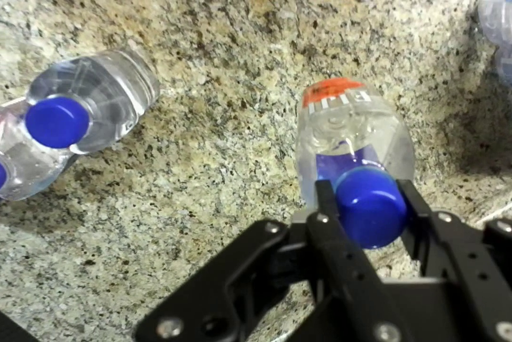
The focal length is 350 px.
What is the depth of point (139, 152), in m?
0.402
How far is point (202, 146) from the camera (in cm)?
41.4
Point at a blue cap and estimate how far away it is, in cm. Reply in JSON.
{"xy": [57, 120], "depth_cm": 20.9}
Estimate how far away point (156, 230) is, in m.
0.442
